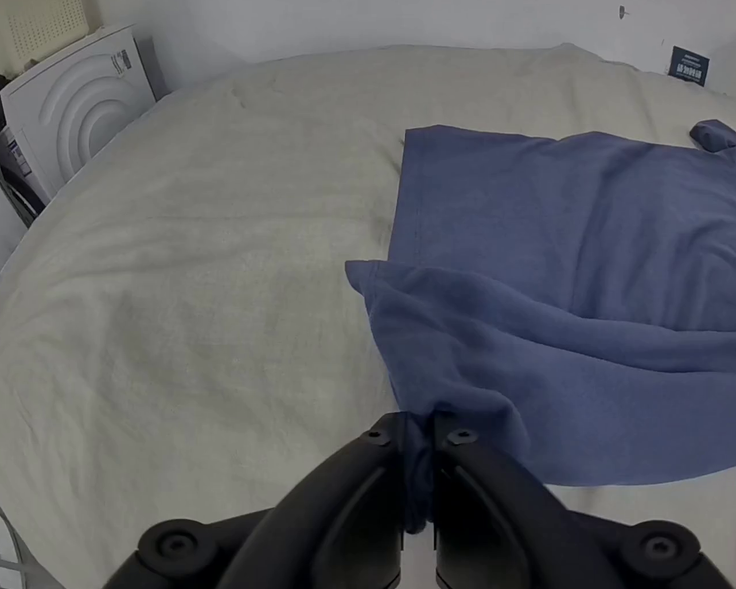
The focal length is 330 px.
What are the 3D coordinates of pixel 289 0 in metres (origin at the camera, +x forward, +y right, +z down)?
(0.711, -0.279, -0.879)

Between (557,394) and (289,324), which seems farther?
(289,324)

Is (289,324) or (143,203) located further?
(143,203)

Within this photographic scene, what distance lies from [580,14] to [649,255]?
93.5 centimetres

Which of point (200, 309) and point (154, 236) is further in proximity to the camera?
point (154, 236)

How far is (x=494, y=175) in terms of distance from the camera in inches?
10.59

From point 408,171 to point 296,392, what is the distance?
0.218m

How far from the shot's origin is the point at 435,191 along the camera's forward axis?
0.270 m

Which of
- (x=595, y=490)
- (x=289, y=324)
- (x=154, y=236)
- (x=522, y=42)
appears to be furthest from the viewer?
(x=522, y=42)

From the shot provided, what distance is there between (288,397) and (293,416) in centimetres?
1.2

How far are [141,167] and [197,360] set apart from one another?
0.431 m

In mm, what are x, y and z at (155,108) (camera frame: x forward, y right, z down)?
(717, -633, -510)

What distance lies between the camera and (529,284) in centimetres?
19.8

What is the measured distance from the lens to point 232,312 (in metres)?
0.234

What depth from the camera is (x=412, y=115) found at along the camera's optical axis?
0.377 meters

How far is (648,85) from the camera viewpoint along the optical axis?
44.8 cm

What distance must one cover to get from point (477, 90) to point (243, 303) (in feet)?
1.507

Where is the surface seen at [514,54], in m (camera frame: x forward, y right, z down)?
(0.589, 0.338, -0.584)

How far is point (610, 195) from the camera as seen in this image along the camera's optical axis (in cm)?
23.4

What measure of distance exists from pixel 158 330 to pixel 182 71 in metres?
1.241

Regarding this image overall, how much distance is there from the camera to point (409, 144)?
31.5 cm

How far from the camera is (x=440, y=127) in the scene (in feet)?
1.072

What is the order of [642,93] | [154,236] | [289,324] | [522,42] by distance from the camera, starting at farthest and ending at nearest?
[522,42]
[642,93]
[154,236]
[289,324]
